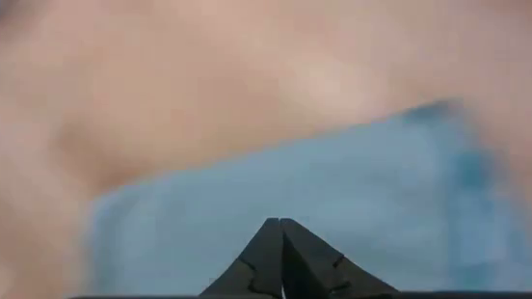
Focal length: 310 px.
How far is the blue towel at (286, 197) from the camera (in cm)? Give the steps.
True size ~ 23.3 cm
Edges: (100, 200), (511, 195)
Size in the image = sqrt((511 - 100)**2 + (200 - 195)**2) = 411 px
Depth = focal length * true size / size in the image = 310 * 23.3 / 411 = 17.6 cm
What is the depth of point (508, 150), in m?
0.150
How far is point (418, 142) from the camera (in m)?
0.160
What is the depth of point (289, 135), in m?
0.178
